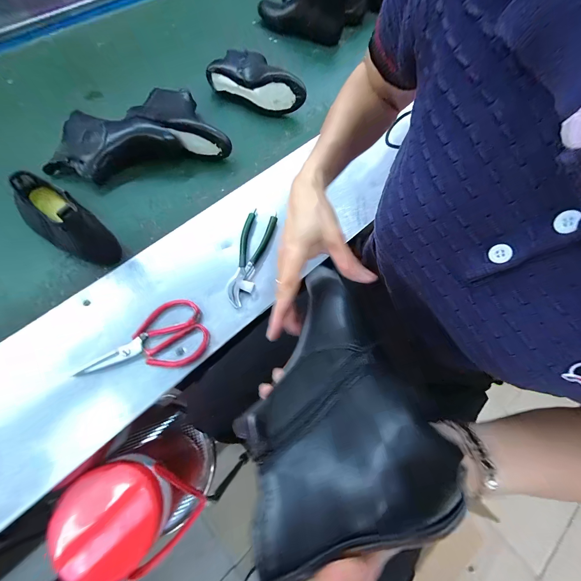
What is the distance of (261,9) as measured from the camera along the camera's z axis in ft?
2.289

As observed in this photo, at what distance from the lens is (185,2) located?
84.1 centimetres

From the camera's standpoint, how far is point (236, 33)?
1.007 meters

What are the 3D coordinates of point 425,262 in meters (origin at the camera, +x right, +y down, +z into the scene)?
(0.108, -0.022, 0.201)

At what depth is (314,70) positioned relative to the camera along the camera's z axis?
762mm

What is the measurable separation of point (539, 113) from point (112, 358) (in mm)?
520

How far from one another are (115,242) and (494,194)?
553 millimetres

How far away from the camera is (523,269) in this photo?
16.6cm

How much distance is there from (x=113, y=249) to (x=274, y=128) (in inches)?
17.84

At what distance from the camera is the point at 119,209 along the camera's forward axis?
513 millimetres

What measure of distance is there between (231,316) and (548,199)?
38.6 cm

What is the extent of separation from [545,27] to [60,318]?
1.949 feet

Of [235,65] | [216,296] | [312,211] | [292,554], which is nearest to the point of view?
[292,554]

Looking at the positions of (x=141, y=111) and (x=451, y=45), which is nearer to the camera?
(x=451, y=45)

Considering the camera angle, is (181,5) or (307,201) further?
(181,5)

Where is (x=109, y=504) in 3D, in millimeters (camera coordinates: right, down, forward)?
(-260, 307, 361)

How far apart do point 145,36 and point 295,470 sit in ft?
4.181

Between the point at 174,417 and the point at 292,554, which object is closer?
the point at 292,554

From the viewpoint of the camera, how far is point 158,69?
0.938m

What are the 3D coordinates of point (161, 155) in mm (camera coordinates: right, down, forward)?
(-275, -288, 538)

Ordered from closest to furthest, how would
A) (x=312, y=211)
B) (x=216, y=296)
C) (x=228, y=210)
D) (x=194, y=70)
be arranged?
(x=312, y=211), (x=216, y=296), (x=228, y=210), (x=194, y=70)

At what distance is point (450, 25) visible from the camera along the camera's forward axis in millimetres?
144

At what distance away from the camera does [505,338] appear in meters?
0.181
